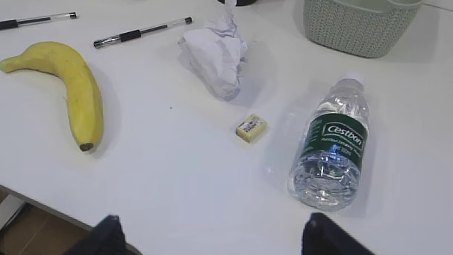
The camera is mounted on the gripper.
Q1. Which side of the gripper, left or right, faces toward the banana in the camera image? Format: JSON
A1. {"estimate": "left"}

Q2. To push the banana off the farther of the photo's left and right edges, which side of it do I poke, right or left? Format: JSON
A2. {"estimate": "left"}

